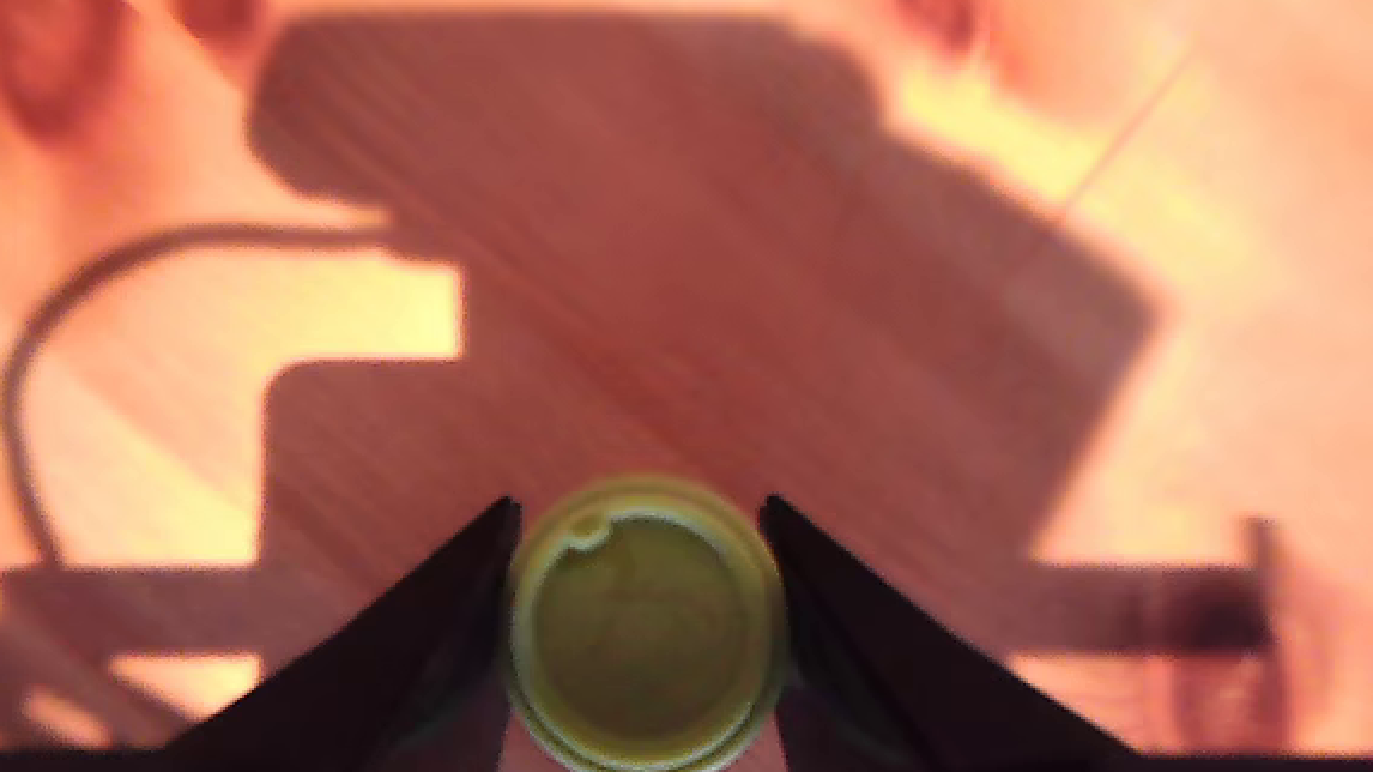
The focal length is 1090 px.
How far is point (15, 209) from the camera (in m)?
0.160
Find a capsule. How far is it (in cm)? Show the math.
Pixel: (636, 631)
Edge pixels: (506, 634), (787, 634)
Apparent size = 787 - 506 = 281 px
Actual size ≈ 2.9 cm
Distance from the camera = focal length * actual size / apparent size = 1090 * 2.9 / 281 = 11.2 cm
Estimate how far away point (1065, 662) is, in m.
0.156
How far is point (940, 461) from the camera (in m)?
0.157
